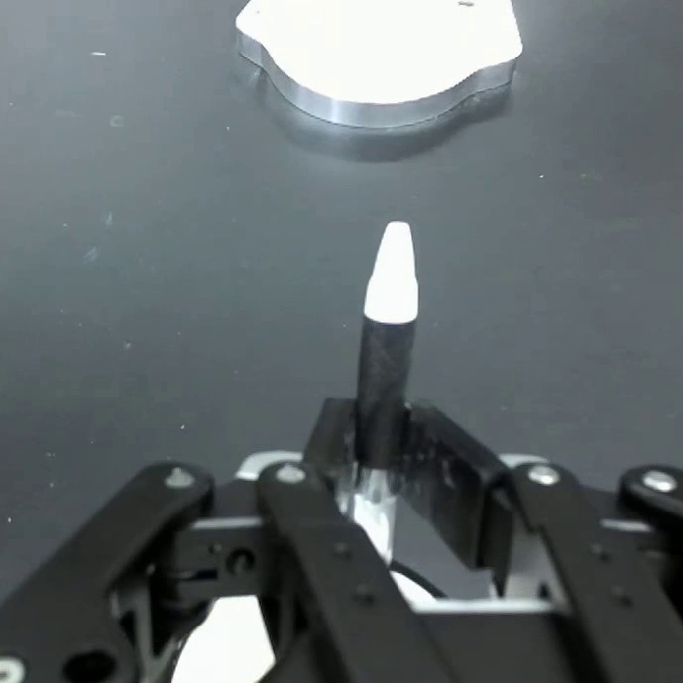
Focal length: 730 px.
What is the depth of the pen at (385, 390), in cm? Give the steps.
Physical size ~ 1.0 cm
Edges: (357, 387), (404, 392)
Size in the image = sqrt((404 - 357)**2 + (392 - 387)**2) = 47 px
Depth = focal length * physical size / size in the image = 730 * 1.0 / 47 = 15.5 cm
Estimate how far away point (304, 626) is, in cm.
10.2
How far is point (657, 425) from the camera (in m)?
0.338
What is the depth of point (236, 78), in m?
0.496
